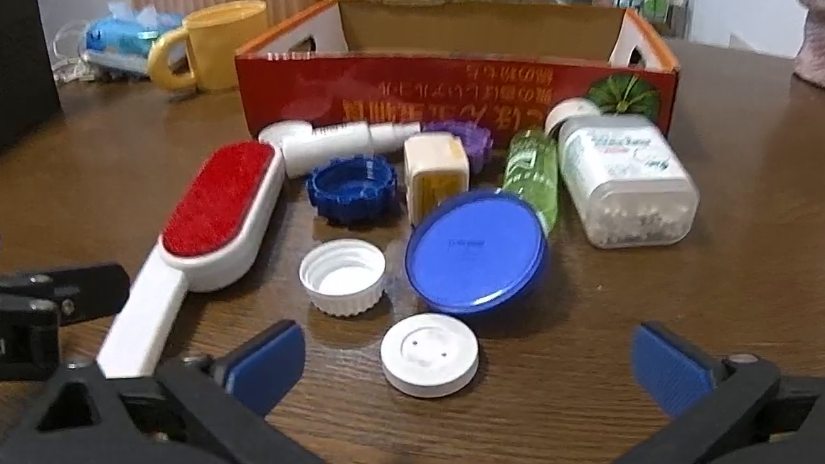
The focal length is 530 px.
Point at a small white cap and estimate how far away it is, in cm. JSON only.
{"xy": [428, 356], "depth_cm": 20.8}
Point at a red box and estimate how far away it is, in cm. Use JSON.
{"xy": [457, 101], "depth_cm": 36.2}
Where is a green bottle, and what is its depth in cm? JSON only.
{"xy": [533, 171], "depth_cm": 29.4}
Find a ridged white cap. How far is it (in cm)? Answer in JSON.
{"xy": [342, 267], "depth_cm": 24.9}
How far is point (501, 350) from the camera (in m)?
0.223
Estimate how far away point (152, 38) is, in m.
0.526
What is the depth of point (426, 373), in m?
0.199
